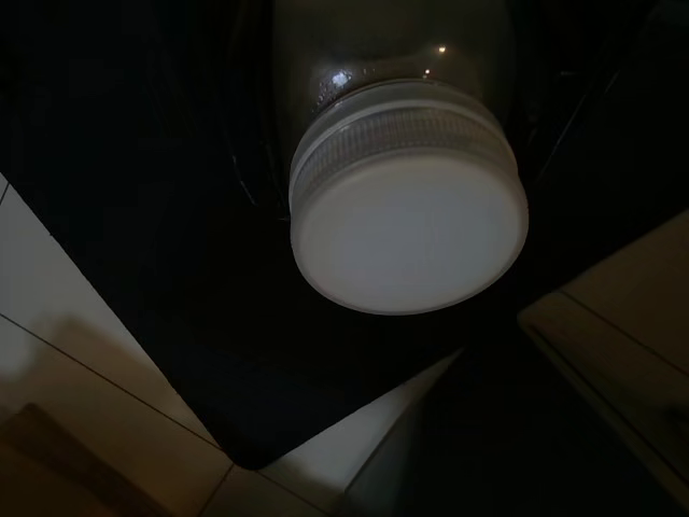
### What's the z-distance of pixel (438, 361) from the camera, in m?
0.709 m

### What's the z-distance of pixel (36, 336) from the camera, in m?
0.772 m

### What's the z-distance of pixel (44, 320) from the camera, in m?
0.764 m

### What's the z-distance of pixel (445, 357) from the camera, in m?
0.706 m

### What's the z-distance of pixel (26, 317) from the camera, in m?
0.766 m

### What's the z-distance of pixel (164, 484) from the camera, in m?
0.804 m

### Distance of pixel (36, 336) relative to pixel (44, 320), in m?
0.039 m

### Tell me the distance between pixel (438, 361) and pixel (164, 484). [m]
0.568 m

